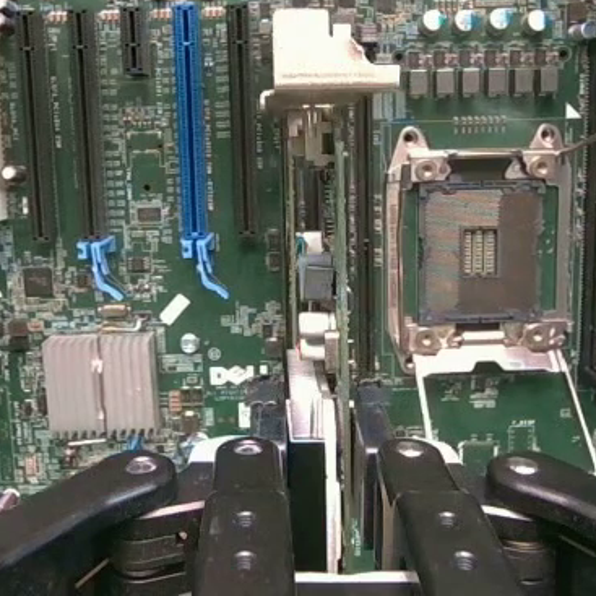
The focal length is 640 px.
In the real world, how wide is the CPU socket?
about 7.7 centimeters
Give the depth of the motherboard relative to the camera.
about 26.1 centimeters
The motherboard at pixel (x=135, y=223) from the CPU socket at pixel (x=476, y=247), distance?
about 14.0 centimeters
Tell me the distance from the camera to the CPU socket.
about 26.3 centimeters
